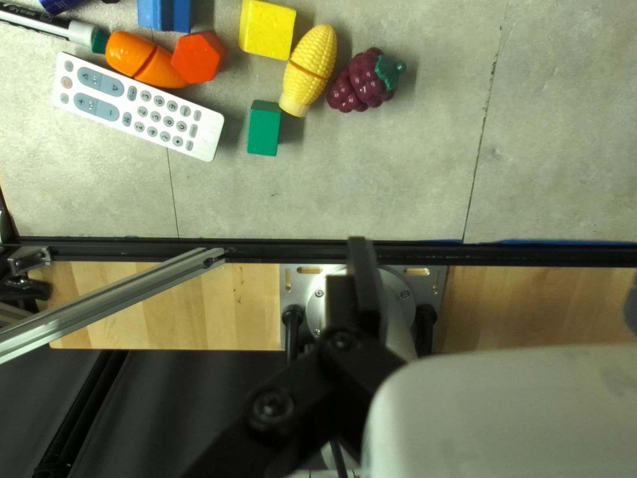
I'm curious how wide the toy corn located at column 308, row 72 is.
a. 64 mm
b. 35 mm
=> b
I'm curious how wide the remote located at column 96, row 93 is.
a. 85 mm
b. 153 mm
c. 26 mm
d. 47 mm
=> d
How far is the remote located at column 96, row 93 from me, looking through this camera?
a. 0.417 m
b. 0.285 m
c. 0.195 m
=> a
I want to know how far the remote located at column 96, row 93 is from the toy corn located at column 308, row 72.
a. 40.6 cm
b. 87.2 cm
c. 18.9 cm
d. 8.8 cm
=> c
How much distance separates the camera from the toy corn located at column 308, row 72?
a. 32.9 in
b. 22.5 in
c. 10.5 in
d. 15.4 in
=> d
